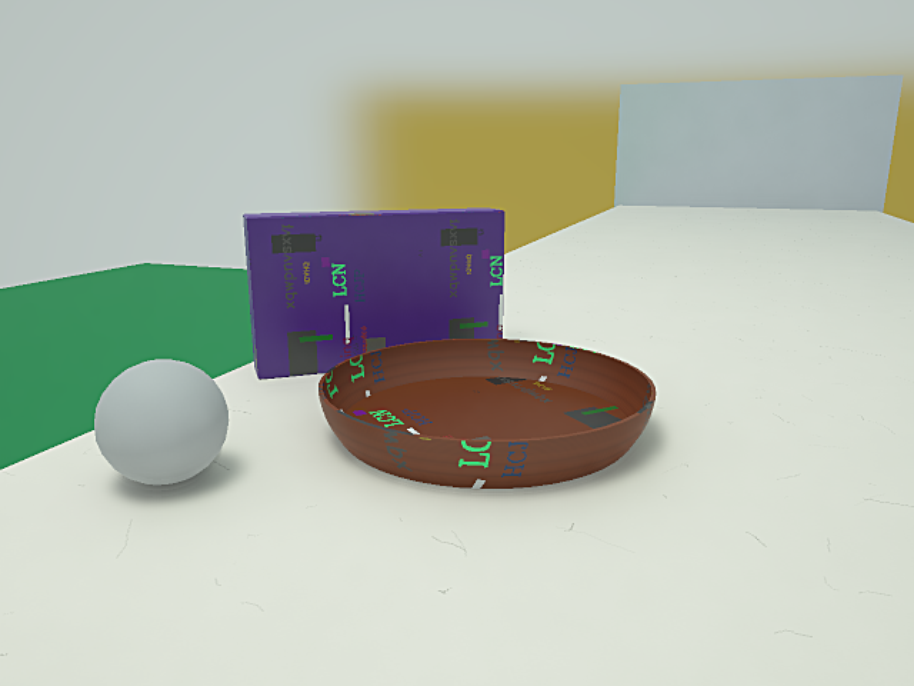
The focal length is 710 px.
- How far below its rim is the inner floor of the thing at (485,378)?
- 1.8 cm.
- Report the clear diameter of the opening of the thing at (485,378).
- 13.4 cm.
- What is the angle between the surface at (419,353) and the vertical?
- 12 degrees.
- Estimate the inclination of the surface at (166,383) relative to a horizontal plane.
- 36 degrees.
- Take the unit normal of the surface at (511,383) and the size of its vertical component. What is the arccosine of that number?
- 1 degree.
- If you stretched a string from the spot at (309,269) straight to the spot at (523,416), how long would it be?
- 13.5 cm.
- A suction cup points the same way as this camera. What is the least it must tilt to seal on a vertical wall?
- 14 degrees.
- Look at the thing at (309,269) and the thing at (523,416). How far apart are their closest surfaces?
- 2.9 cm.
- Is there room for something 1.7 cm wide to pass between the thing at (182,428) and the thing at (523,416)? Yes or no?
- Yes.
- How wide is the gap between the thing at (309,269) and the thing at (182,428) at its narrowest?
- 9.4 cm.
